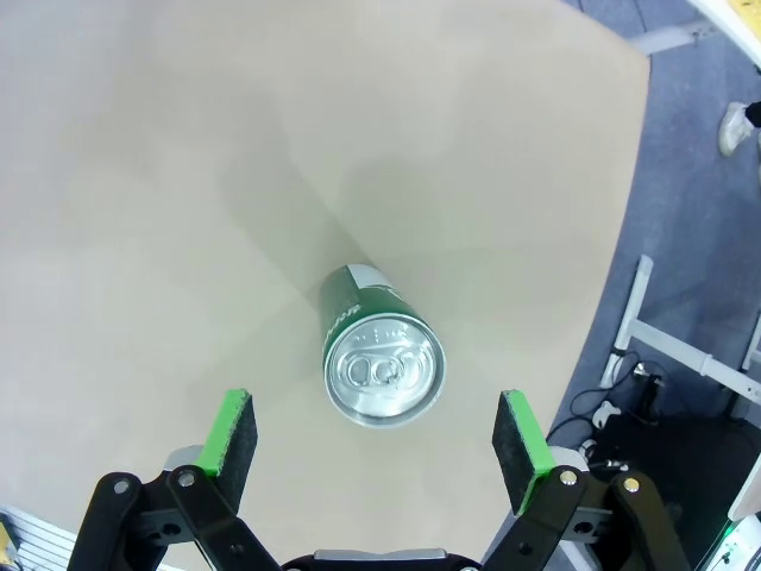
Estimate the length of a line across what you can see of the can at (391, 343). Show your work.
Physical size ≈ 4.6 cm
Opposite edges: (324, 348), (439, 341)
Apparent size = √((439 − 324)² + (348 − 341)²) = 115 px
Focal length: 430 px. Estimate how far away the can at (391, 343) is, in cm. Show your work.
Depth = focal length × physical size / apparent size = 430 × 4.6 / 115 = 17.2 cm
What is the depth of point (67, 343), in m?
0.272
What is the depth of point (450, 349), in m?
0.322
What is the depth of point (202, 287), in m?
0.282
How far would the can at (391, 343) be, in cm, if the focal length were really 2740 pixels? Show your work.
Depth = focal length × physical size / apparent size = 2740 × 4.6 / 115 = 109.6 cm
